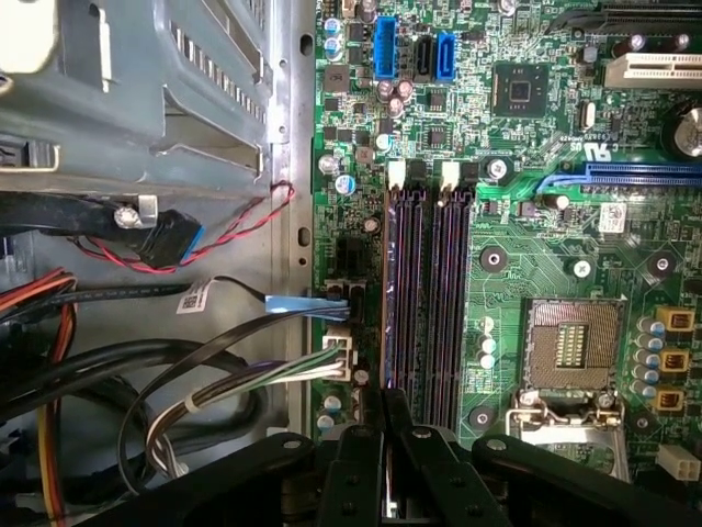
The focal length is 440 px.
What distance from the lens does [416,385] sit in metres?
0.195

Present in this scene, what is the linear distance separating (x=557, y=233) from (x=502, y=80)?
69 millimetres

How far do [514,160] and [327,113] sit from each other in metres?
0.083

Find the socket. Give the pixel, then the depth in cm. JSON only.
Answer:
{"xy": [569, 347], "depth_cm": 19.6}

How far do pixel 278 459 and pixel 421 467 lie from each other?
0.032 meters

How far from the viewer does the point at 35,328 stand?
20.9cm

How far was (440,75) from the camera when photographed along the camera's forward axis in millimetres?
177

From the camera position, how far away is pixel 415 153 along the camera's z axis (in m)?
0.185

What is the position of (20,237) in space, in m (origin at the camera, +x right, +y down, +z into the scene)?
(-0.160, -0.015, 0.207)

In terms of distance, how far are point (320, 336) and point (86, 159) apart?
143 millimetres

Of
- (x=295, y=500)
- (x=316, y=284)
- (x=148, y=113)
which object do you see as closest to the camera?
(x=148, y=113)

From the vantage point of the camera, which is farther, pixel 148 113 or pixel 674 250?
pixel 674 250

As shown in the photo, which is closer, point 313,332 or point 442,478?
point 442,478

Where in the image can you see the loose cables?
(225,388)

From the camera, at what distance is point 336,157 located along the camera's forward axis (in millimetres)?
186

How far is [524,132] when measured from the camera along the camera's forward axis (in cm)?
18.4

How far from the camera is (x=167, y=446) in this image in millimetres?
169

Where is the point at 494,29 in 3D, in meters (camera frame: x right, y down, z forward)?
(0.059, -0.099, 0.178)

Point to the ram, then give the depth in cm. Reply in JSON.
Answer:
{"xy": [387, 286], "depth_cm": 18.0}

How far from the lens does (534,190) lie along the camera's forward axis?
0.175m
